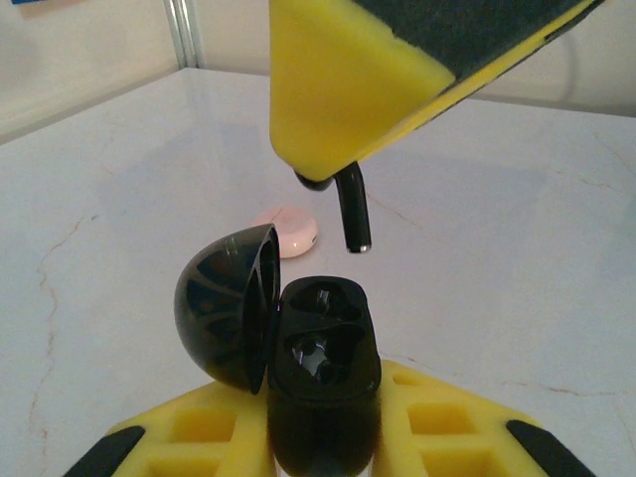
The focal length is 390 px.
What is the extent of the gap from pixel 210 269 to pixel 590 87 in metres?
0.636

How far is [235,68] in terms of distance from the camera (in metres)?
0.720

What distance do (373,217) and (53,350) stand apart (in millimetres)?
239

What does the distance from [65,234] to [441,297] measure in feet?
0.971

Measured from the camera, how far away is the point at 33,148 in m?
0.443

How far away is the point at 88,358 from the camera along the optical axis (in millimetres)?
222

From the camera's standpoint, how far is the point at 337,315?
87 millimetres

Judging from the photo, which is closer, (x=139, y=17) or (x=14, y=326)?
(x=14, y=326)

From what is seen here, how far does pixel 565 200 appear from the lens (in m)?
0.337

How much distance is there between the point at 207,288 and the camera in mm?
65

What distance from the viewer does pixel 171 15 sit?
677 millimetres

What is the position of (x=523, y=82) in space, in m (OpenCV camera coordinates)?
(0.293, -0.222, 0.554)

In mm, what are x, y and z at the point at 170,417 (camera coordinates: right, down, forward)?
(-25, 30, 65)

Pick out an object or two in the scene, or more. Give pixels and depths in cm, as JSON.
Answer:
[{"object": "white marble-look table", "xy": [497, 249], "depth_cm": 28.8}, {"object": "flat round pale pink disc", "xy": [290, 232], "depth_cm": 28.0}, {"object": "glossy black plastic charging case", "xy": [323, 348], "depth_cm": 7.8}]

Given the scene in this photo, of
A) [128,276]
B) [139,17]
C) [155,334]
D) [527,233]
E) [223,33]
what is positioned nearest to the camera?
[155,334]

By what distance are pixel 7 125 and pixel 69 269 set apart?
0.330 metres

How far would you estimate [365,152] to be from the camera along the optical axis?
0.077 metres

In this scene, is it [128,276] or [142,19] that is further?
[142,19]
